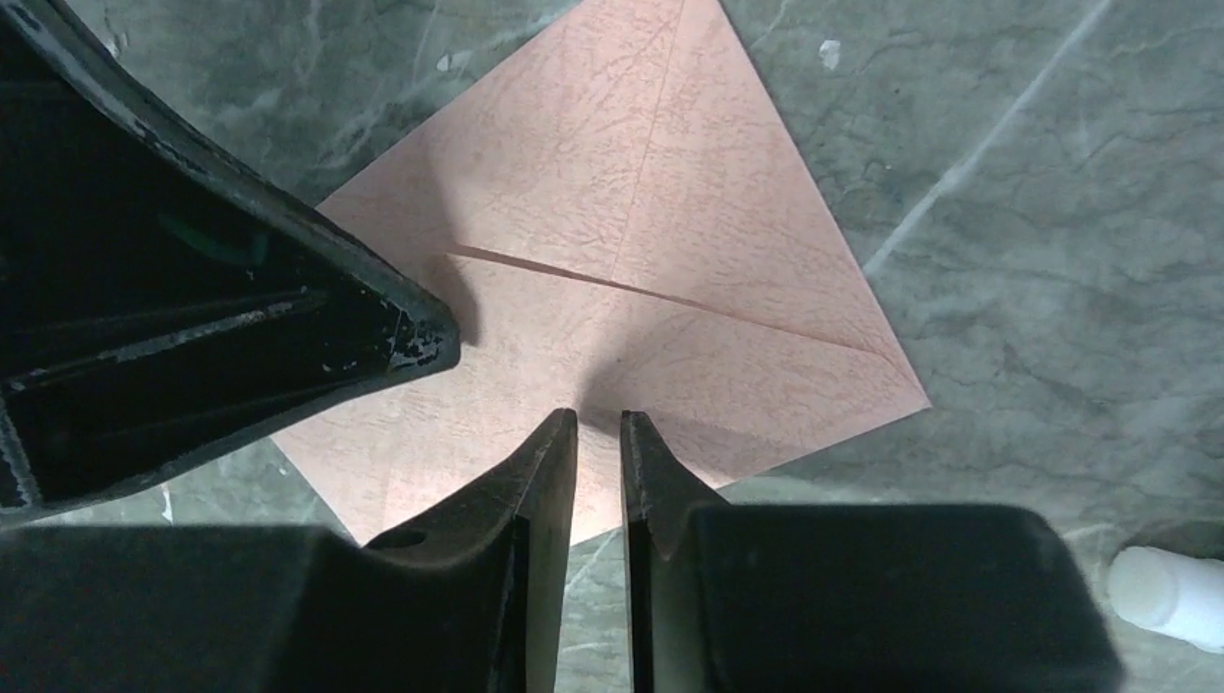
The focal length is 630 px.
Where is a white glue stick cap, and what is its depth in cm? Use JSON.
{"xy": [1166, 585], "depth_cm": 13.2}
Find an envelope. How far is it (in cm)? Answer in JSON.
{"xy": [596, 205], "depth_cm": 13.7}
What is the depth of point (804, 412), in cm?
14.6
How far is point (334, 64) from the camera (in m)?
0.138
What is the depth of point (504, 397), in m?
0.161
